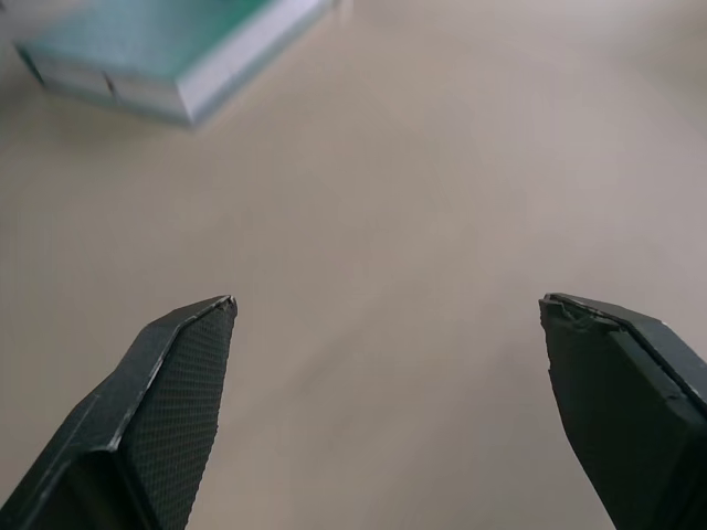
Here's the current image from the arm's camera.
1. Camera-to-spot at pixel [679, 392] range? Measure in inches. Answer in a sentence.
From the lens, the spot at pixel [679, 392] is about 2.4 in away.
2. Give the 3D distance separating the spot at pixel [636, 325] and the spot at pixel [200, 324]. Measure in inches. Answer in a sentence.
A straight line from the spot at pixel [636, 325] to the spot at pixel [200, 324] would be 3.1 in long.
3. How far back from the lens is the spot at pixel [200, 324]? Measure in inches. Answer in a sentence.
From the viewpoint of this photo, the spot at pixel [200, 324] is 3.3 in away.
